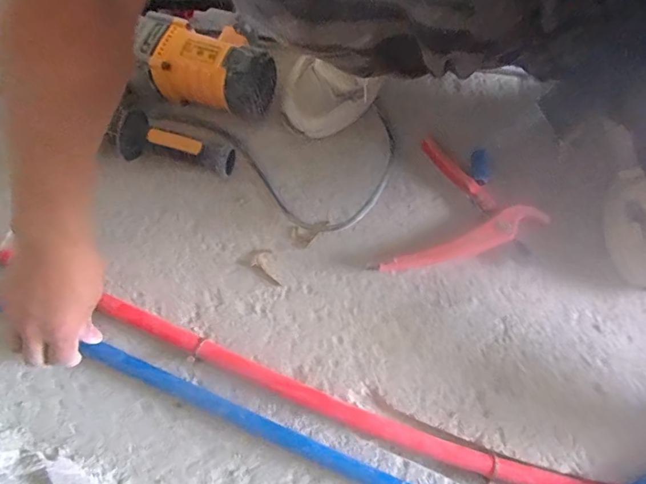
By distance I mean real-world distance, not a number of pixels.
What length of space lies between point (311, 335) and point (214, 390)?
0.121 metres

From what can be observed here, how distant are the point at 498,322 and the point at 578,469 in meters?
0.162

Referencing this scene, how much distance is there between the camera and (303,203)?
54.9 cm

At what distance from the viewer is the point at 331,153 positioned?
57.9 centimetres

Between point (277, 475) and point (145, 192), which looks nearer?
point (277, 475)

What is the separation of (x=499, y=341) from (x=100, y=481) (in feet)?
1.446

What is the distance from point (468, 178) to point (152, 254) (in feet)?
1.325

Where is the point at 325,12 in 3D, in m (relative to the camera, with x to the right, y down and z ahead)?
(0.001, -0.102, 0.191)

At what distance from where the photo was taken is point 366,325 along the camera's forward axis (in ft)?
1.622

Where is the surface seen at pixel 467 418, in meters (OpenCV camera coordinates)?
(0.153, 0.186, 0.455)

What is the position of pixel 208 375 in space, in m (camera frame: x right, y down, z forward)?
(-0.126, 0.147, 0.473)

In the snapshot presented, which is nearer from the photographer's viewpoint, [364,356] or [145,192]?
[364,356]

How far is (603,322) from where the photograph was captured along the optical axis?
0.497 meters

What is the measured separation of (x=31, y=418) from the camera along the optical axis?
452 mm

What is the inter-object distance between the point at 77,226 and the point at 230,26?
12.78 inches

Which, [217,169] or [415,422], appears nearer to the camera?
[415,422]

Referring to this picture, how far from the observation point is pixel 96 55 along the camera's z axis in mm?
305

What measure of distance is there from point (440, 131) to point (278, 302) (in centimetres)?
31.3

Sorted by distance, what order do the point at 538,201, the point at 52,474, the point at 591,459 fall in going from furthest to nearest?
the point at 538,201 > the point at 591,459 > the point at 52,474

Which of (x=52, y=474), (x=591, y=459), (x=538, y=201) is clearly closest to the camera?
(x=52, y=474)

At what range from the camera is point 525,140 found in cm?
56.3

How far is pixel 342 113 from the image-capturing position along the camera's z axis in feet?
1.843

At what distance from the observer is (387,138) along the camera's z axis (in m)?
0.575
